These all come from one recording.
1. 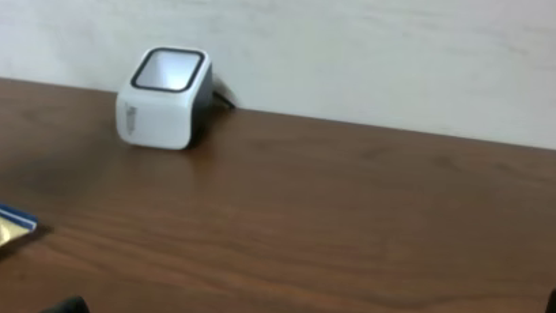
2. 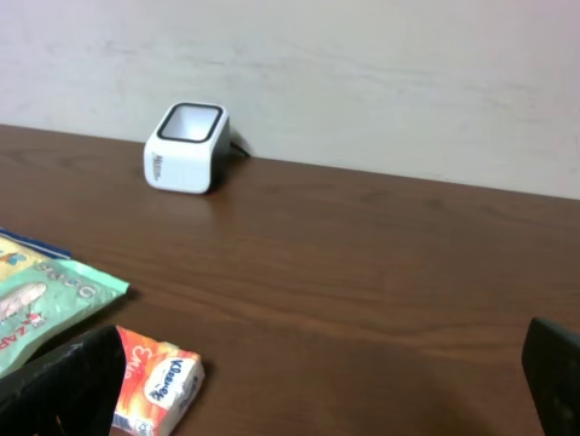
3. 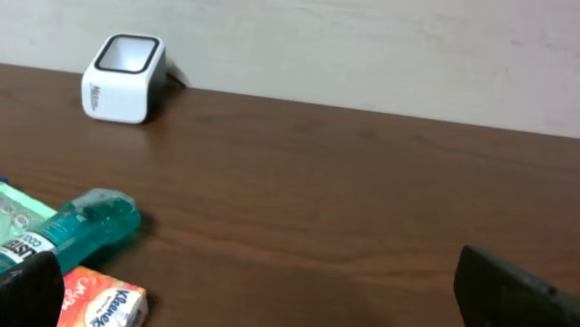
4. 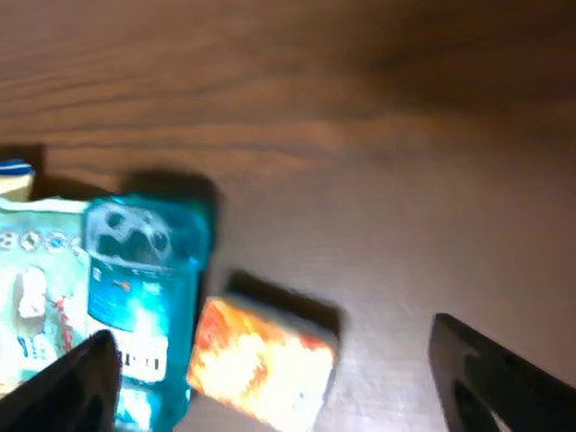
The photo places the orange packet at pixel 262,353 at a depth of 188 mm.
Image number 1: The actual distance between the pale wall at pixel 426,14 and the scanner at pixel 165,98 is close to 308 mm.
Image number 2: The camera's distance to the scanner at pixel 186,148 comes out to 471 mm.
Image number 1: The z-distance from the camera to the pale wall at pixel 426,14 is 504 mm.
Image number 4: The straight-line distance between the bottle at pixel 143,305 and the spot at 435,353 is 153 mm.
